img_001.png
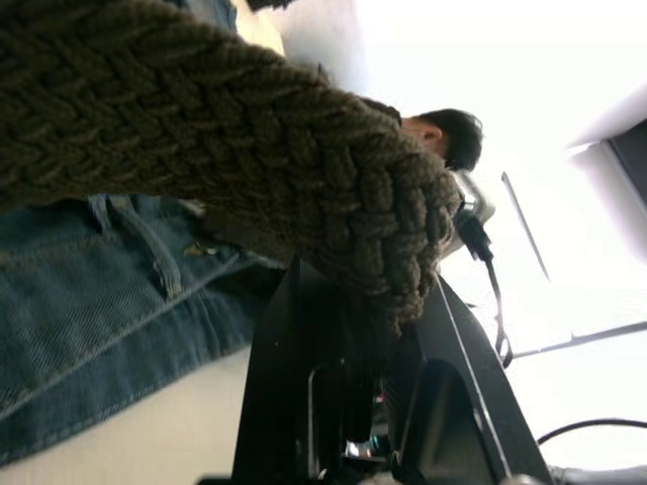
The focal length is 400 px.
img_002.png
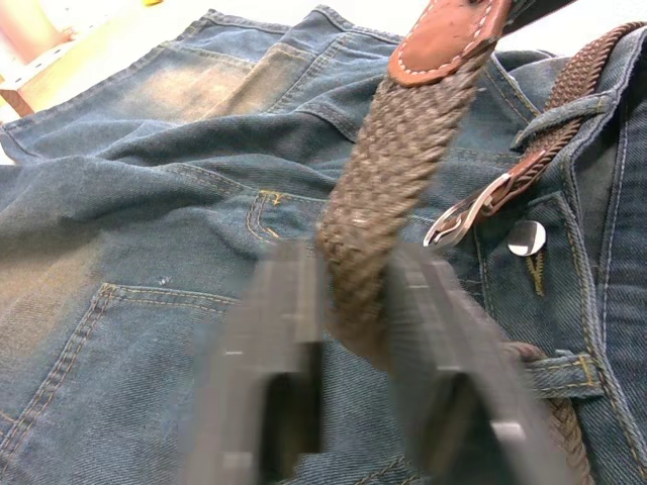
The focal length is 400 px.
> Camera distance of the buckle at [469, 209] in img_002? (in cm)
18.9 cm.
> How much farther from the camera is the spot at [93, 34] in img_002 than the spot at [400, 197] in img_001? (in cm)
43.3 cm.
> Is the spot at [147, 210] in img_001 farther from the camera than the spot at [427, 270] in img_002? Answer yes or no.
Yes.
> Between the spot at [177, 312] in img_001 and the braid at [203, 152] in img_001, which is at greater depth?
The spot at [177, 312] in img_001.
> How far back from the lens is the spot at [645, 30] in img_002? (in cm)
18.5 cm.
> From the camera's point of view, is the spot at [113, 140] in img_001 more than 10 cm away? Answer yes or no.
No.
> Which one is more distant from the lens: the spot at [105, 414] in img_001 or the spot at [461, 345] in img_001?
The spot at [105, 414] in img_001.
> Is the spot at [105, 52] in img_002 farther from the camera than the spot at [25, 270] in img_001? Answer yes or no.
Yes.
